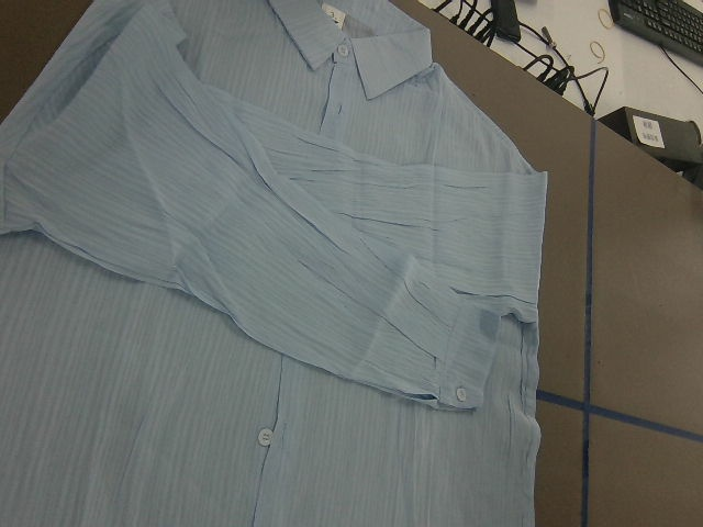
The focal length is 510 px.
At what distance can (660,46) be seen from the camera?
1.098 m

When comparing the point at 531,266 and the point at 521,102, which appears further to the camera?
the point at 521,102

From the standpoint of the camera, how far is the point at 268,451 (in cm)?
38.9

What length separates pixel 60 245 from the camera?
0.344 metres

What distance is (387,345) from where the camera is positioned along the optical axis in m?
0.461

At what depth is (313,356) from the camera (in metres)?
0.424

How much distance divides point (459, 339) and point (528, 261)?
135mm

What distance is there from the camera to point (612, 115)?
2.840ft

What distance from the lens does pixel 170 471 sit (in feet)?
1.155

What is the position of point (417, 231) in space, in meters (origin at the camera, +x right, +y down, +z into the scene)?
(0.066, -0.035, 0.509)

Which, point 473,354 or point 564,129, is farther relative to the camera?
point 564,129

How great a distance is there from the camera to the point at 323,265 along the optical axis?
0.445m

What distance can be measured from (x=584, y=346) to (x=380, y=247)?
30.3cm

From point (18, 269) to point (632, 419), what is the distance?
2.160 ft

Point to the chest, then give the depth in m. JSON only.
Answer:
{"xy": [379, 126], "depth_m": 0.514}

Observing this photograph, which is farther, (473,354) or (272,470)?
(473,354)

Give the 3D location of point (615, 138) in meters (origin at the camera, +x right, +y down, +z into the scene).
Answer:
(0.380, -0.184, 0.736)

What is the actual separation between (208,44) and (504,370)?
419 millimetres
